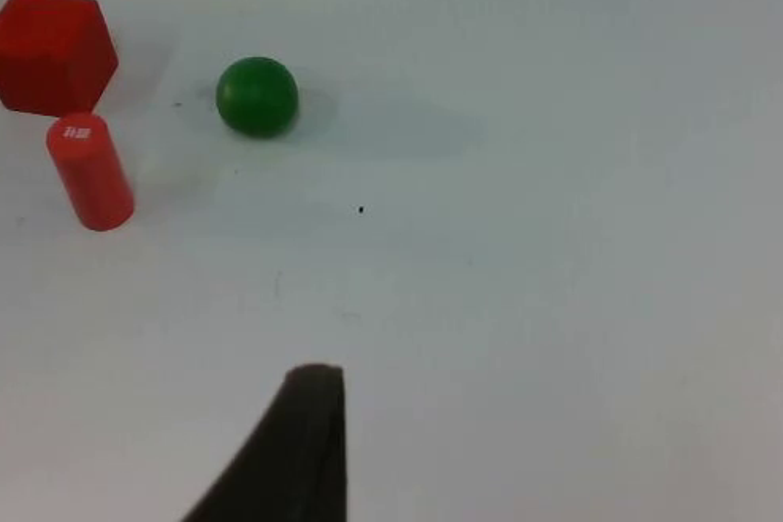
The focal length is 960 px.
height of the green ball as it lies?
~3.8 cm
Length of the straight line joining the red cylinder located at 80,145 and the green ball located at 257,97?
~9.8 cm
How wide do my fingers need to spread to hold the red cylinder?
~2.7 cm
